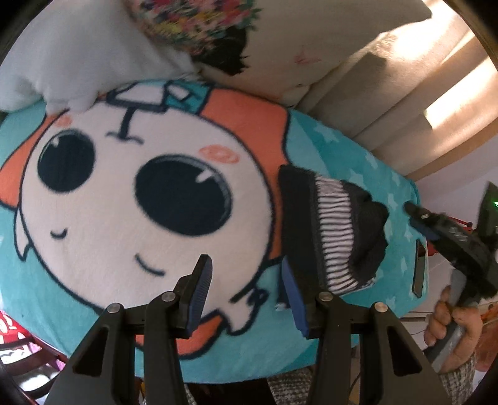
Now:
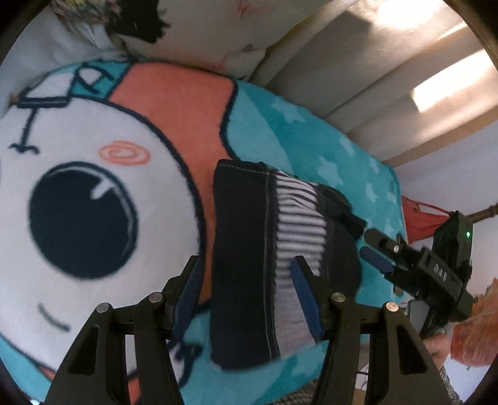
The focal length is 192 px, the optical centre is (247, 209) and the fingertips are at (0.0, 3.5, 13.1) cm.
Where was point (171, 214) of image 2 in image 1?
[254, 198]
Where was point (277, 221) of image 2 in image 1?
[318, 203]
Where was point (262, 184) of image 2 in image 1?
[307, 179]
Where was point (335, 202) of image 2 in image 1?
[359, 190]
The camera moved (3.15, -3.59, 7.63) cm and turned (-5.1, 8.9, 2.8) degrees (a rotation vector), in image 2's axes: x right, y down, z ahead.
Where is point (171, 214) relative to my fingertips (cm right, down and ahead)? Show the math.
Match in image 1: (254, 198)
Lens distortion: too large to triangulate
Depth by eye ≈ 14.0 cm
Right of the camera ≈ -5.8 cm
Down from the camera ≈ 0.4 cm
From the fingertips = (right, down, depth) - fingertips = (-5.8, 0.4, 14.0) - (0.0, 3.5, 13.1) = (-5.8, -3.1, 0.9) cm
Between the fingers? no
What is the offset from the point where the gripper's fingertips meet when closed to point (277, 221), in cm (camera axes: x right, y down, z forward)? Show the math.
Match in image 1: (318, 203)
Lens distortion: small
Without the rotation = (318, 203) rotated by (5.1, -8.9, -2.8) degrees = (285, 184)
Disparity in y = 184 - 221 = -37 px
Pixels from centre = 184 - 209 = -25 px
Depth = (focal length · move down - pixels from centre · move ahead) / disparity = (192 · (-3.59) - (-25) · 7.63) / (-37) = (-689.28 - (-190.75)) / (-37) = -498.53 / (-37) = 13.5 cm
Right of the camera = (x - centre x) · depth / focal length = (277 - 247) · 13.5 / 192 = 2.1 cm
Down from the camera = (y - centre y) · depth / focal length = (221 - 209) · 13.5 / 192 = 0.8 cm
From the fingertips = (right, down, depth) - fingertips = (2.1, 0.8, 13.5) - (0.0, 3.5, 13.1) = (2.1, -2.7, 0.4) cm
Between the fingers? no
